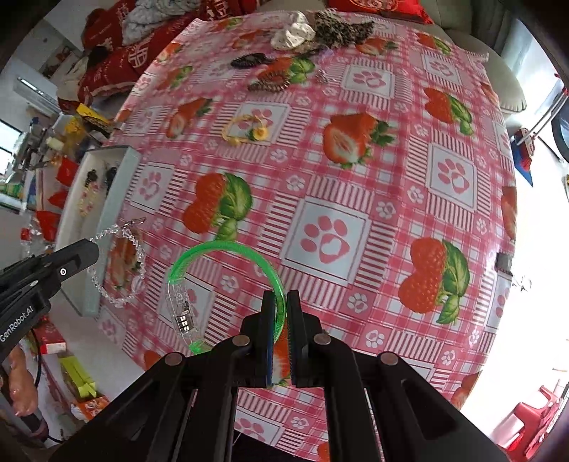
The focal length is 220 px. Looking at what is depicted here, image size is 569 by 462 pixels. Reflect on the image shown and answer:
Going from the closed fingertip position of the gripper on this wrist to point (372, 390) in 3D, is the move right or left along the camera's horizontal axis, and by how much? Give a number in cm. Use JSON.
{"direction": "right", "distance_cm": 3.1}

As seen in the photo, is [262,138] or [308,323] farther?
[262,138]

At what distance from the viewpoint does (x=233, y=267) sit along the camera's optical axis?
0.223m

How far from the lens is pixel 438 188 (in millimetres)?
187

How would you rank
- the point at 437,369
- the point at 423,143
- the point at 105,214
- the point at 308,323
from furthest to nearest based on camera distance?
the point at 105,214, the point at 423,143, the point at 437,369, the point at 308,323

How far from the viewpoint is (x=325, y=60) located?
0.250m

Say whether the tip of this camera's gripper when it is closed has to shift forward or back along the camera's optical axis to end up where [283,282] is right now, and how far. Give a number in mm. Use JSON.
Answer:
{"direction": "forward", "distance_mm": 79}

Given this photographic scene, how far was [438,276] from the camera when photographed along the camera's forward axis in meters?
0.175

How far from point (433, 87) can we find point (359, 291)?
322 mm

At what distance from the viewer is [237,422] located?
19.1 centimetres

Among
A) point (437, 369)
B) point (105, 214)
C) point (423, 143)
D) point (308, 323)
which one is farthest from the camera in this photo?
point (105, 214)

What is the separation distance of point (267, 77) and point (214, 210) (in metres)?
0.207

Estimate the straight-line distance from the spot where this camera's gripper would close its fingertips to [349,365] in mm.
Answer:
74

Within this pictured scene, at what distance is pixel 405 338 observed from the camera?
0.567 ft

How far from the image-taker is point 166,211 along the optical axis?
0.843 feet

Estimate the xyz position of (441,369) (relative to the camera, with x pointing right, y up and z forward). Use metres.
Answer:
(0.173, -0.135, 0.155)

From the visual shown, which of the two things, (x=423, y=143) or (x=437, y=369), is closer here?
(x=437, y=369)

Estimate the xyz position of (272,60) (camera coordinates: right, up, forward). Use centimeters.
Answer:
(-1.1, 30.4, 27.1)

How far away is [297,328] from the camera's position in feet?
0.267

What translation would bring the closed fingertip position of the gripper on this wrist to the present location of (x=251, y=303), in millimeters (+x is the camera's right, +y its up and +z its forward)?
(-29, -25, 84)

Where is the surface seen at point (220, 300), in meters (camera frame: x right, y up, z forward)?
(-0.062, -0.061, 0.221)

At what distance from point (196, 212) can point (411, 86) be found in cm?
34.7

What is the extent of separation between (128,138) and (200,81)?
179mm

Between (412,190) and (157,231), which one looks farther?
(157,231)

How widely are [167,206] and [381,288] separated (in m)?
0.268

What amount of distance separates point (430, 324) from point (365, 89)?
0.296m

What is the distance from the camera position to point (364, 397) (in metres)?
0.044
